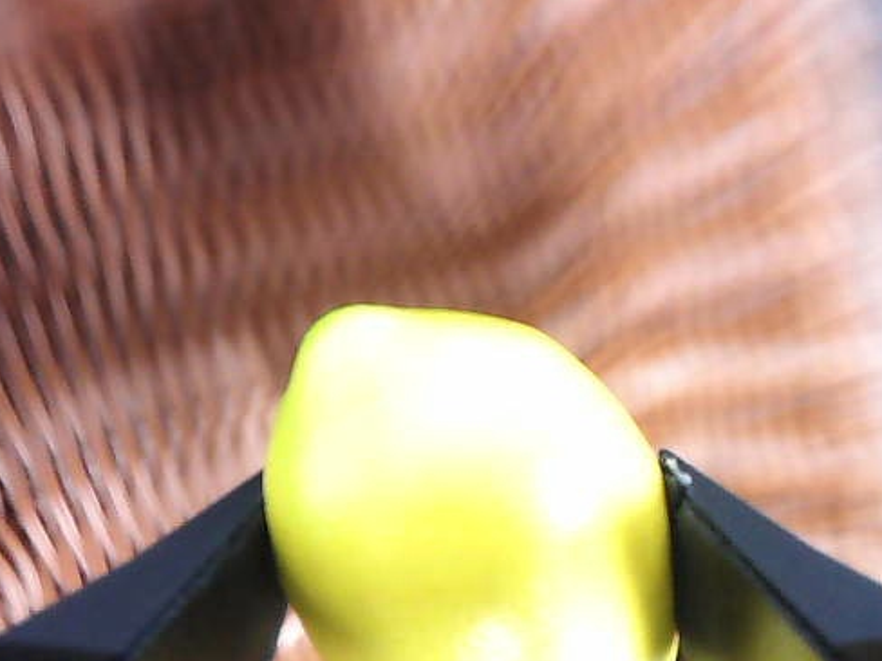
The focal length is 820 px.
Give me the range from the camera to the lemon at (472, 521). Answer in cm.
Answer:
approximately 9.6 cm
